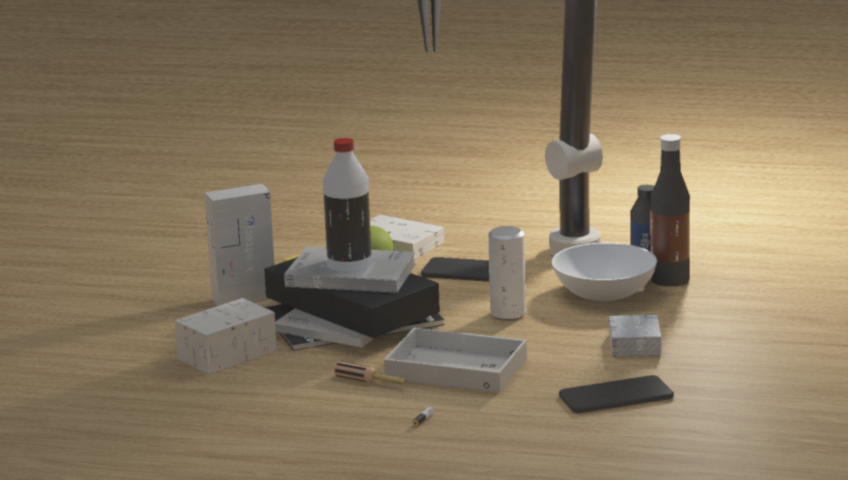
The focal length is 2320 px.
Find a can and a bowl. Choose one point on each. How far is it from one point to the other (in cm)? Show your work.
Can: pixel (507, 273), depth ~ 342.2 cm
Bowl: pixel (604, 270), depth ~ 359.0 cm
Difference in the image plane ~ 15.6 cm
Depth difference = 359.0 - 342.2 = 16.8 cm
Distance = sqrt(difference in the image plane**2 + depth difference**2) = sqrt(15.6**2 + 16.8**2) = 22.9 cm
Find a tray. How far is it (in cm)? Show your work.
Pixel: (456, 359)
Opposite edges: (390, 352), (520, 366)
Size in pixels = sqrt((520 - 390)**2 + (366 - 352)**2) = 131 px
Physical size ~ 18.6 cm
Distance from the camera = focal length * physical size / size in pixels = 2320 * 18.6 / 131 = 329.4 cm
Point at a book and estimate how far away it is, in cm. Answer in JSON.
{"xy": [367, 279], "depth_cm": 338.7}
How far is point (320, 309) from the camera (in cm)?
342.0
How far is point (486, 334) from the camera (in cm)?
340.6
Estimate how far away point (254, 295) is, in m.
3.554
